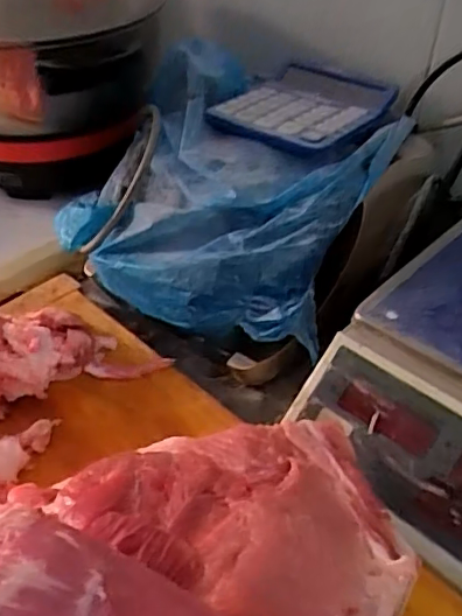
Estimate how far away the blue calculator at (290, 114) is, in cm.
58.1
